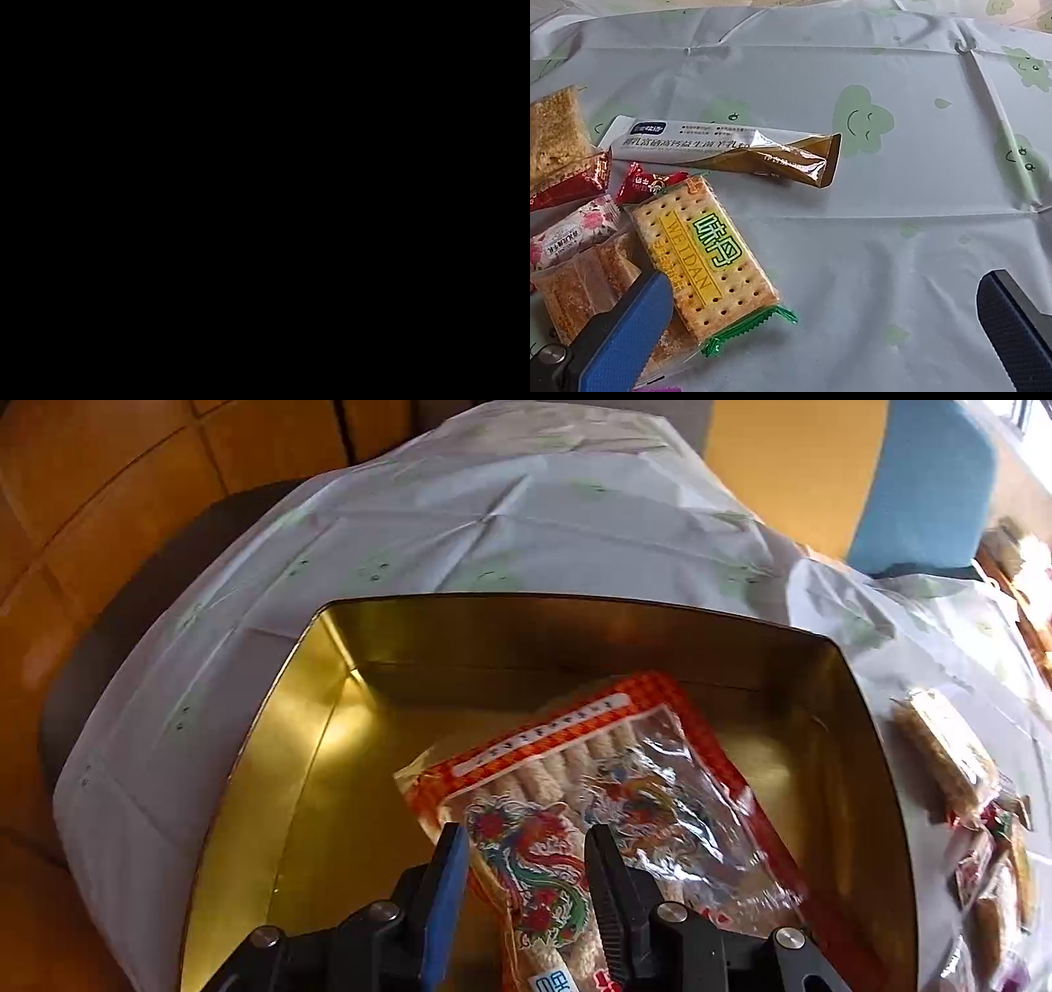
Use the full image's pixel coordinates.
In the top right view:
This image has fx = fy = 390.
Question: Measured side to side, is the long white-and-gold bar at (731, 149) larger than 6 cm?
Answer: no

Question: How far is the green-edged cracker pack at (704, 255) away from the pink-flowered snack at (567, 233), in cm? Number only.
Answer: 9.2

Question: the green-edged cracker pack at (704, 255) or the long white-and-gold bar at (731, 149) nearer to camera
Answer: green-edged cracker pack

